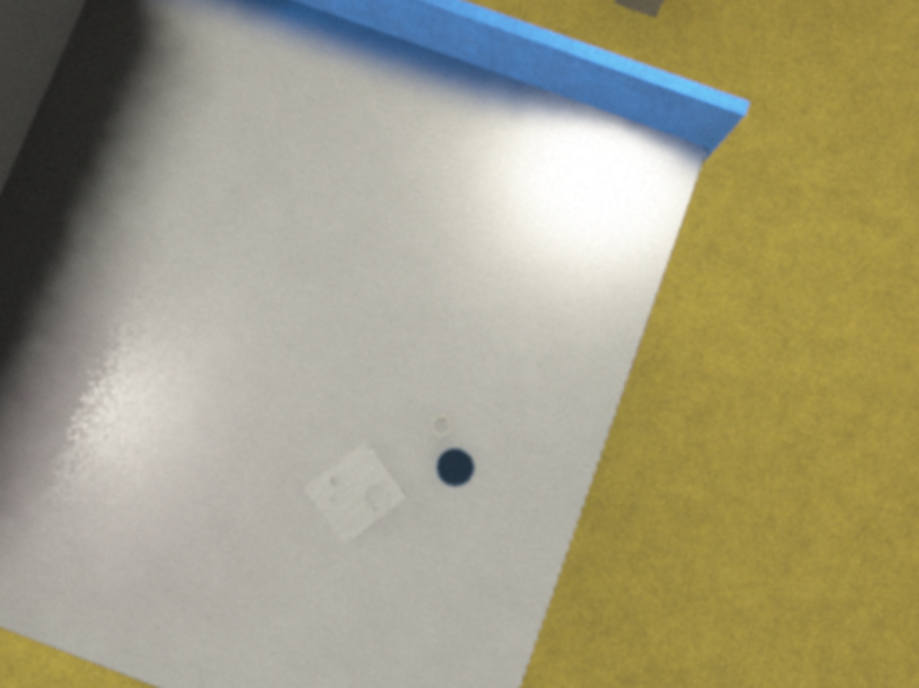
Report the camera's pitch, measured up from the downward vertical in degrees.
~8°

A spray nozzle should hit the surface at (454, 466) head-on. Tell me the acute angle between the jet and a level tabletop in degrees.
~89°

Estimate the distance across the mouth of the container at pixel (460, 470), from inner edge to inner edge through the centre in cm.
~5.0 cm

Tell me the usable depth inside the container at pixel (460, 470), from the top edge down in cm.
~7.6 cm

